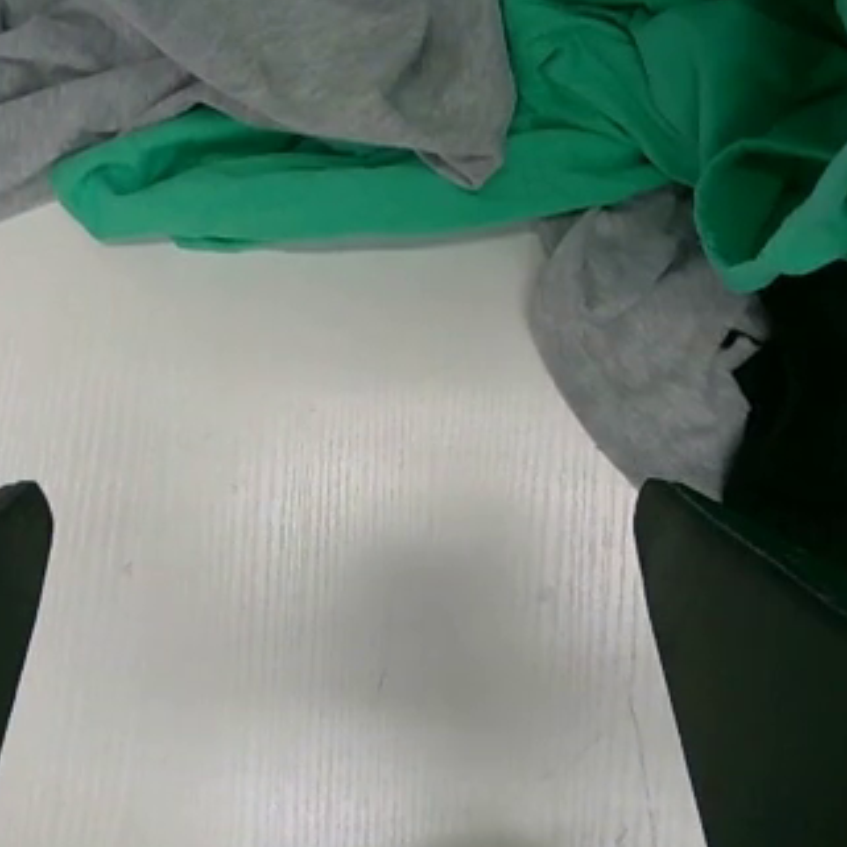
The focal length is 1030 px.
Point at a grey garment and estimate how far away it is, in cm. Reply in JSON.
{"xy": [639, 328], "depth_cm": 38.6}
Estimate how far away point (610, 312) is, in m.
0.38
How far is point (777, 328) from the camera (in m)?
0.38
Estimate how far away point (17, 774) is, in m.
0.40
